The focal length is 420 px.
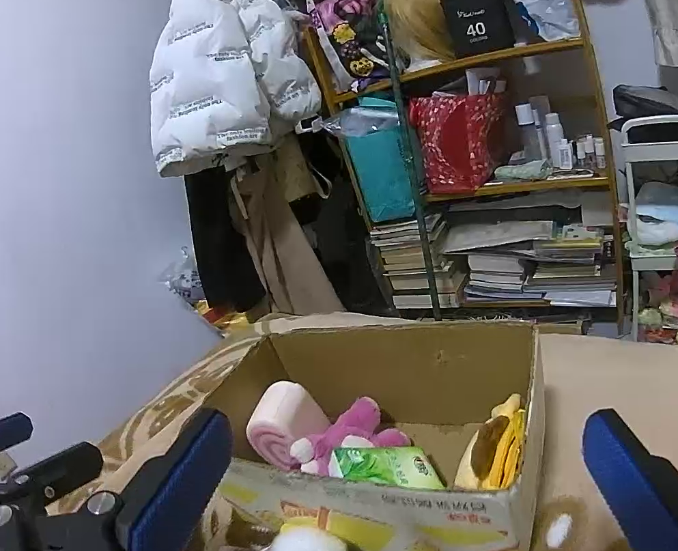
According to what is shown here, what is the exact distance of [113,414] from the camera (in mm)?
1196

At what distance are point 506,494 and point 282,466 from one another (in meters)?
0.215

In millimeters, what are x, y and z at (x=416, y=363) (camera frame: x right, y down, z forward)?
(62, 72, 333)

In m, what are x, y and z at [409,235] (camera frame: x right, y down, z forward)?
(0.186, -0.106, 1.108)

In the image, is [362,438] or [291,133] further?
[291,133]

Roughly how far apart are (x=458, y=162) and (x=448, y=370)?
2.550 ft

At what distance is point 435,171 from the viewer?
3.368 ft

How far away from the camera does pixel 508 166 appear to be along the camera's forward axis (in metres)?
0.986

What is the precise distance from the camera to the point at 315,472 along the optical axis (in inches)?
11.69

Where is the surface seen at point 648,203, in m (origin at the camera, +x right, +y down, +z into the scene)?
(0.639, -0.160, 0.698)

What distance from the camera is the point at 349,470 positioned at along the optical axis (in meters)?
0.270

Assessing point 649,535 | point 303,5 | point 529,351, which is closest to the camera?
point 649,535

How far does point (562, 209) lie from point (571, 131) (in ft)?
0.717

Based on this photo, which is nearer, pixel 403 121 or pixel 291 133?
pixel 403 121

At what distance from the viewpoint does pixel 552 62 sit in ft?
3.128

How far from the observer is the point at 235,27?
911mm

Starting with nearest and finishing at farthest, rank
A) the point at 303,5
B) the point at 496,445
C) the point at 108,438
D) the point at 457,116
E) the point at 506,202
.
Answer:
the point at 496,445 < the point at 108,438 < the point at 457,116 < the point at 506,202 < the point at 303,5

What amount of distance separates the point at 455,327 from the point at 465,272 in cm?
89.8

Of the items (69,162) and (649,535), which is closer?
(649,535)

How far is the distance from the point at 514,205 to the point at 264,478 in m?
0.966

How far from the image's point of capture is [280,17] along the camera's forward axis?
980 millimetres

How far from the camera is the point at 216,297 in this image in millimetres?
1268

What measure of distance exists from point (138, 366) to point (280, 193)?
0.728 m
